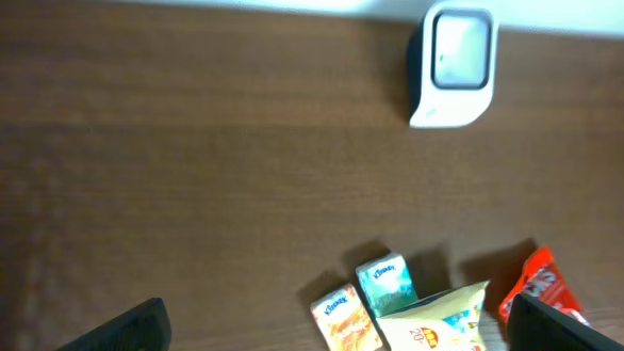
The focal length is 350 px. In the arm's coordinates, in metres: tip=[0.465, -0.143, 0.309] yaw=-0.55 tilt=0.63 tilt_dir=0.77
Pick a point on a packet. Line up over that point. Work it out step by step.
Packet: at (431, 334)
Where the gripper would land: (290, 261)
Gap right in the image: about 0.151 m
Gap up in the image: about -0.074 m
Image right, in the arm's axes = (cos(yaw), sin(yaw)) = (cos(-0.55), sin(-0.55)) = (0.853, -0.523)
Image up, in the arm's axes = (-sin(yaw), cos(yaw)) = (0.523, 0.853)
Move = gap right * image right + gap up * image up = 0.151 * (0.853, -0.523) + (-0.074) * (0.523, 0.853) = (0.090, -0.142) m
Target = tip + move = (0.465, -0.143) + (0.090, -0.142) = (0.555, -0.285) m
Length of the move = sqrt(0.090^2 + (-0.142)^2) = 0.168 m
Lined up already (within 0.02 m)? 0.168 >= 0.02, so no
